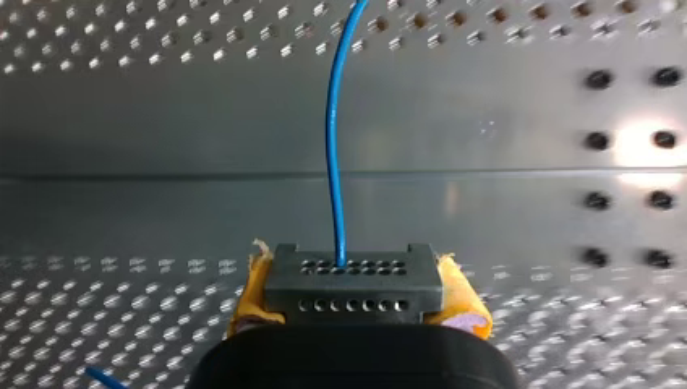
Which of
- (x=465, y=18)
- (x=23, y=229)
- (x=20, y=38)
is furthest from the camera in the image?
(x=23, y=229)

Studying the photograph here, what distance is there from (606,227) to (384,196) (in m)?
0.12

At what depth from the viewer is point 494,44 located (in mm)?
248

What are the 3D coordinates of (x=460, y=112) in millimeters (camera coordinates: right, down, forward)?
(60, -50, 256)

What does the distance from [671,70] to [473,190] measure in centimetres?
10.8

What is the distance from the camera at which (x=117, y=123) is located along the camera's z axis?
29.4cm

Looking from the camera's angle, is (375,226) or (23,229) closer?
(375,226)

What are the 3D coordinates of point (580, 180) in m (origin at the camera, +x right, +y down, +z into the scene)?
(0.120, -0.014, 0.250)

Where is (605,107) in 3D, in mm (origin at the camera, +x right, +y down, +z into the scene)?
(128, -50, 243)

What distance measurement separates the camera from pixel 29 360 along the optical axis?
33.5 cm

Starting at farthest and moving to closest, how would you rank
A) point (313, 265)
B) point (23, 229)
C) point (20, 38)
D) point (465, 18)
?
point (23, 229) → point (20, 38) → point (465, 18) → point (313, 265)

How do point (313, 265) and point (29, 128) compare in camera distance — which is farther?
point (29, 128)

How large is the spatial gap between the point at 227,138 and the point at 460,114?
0.432 ft

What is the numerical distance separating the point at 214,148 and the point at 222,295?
3.53 inches

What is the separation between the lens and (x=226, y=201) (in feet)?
0.95

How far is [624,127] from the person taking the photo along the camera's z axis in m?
0.24

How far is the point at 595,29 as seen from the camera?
238mm

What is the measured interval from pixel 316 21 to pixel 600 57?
14.4cm

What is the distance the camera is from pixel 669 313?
9.90 inches

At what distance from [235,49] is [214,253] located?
0.12 meters

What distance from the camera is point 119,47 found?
0.939 ft

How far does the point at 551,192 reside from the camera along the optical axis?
0.25 meters
